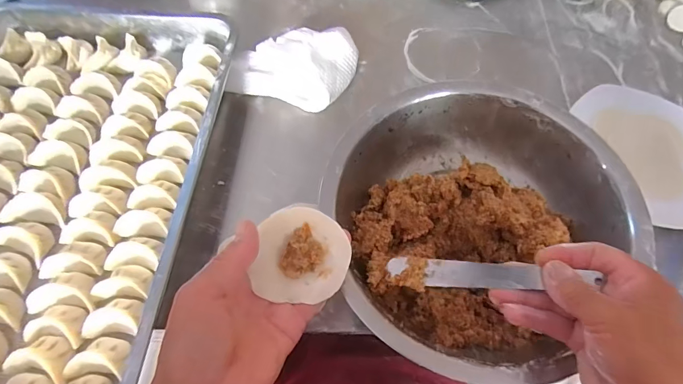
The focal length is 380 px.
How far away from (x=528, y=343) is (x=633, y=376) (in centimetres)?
11.9

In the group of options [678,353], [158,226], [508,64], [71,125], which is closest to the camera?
[678,353]

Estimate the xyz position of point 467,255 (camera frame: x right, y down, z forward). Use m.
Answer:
(0.130, 0.065, 0.374)

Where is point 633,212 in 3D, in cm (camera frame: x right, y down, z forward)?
(26.2, 1.8, 31.6)

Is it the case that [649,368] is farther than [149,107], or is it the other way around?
[149,107]

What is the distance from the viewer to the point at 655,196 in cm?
40.4

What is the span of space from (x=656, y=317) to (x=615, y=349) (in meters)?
0.032

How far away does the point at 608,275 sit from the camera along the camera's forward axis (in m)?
0.242

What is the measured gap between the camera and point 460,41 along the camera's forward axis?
54.0 centimetres

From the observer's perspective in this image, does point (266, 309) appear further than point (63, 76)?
No

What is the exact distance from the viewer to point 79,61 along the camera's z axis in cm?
52.3

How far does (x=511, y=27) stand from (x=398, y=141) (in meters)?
0.301

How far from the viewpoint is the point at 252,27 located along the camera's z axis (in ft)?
1.845

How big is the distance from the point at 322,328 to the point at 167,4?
631 mm

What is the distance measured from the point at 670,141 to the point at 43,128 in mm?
721

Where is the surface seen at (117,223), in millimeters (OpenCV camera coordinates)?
(-225, 33, 403)

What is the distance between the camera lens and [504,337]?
31.4 cm

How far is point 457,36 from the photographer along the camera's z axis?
54.5cm

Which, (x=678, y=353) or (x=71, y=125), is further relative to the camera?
(x=71, y=125)

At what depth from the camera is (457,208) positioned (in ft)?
1.194

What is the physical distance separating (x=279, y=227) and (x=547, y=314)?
20.7 centimetres

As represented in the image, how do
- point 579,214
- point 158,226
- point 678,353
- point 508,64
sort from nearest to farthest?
point 678,353, point 579,214, point 158,226, point 508,64

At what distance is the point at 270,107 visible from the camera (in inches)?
19.70
